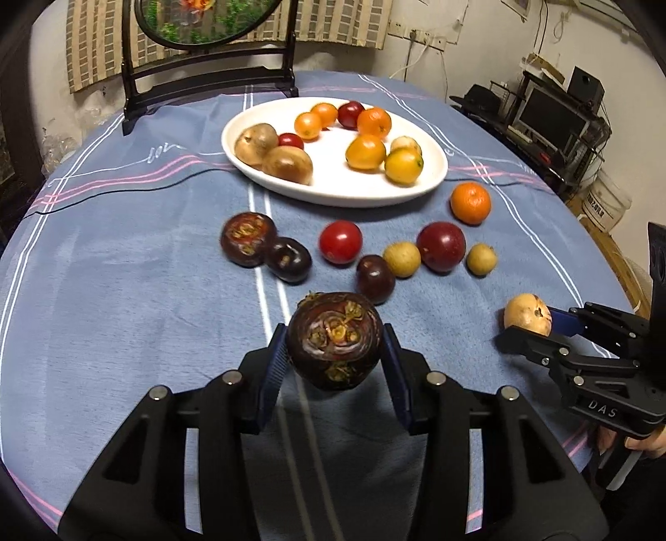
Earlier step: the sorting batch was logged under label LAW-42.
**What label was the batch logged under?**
The batch was logged under label LAW-42.

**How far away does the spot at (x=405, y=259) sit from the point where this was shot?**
Roughly 17.1 centimeters.

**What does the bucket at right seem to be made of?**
White plastic

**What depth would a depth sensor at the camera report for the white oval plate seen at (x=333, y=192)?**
Roughly 18.3 centimeters.

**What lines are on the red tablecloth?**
The tablecloth is blue, not red, and has white, pink and dark lines.

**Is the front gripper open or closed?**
It is partly open, with its jaws on either side of a dark round fruit.

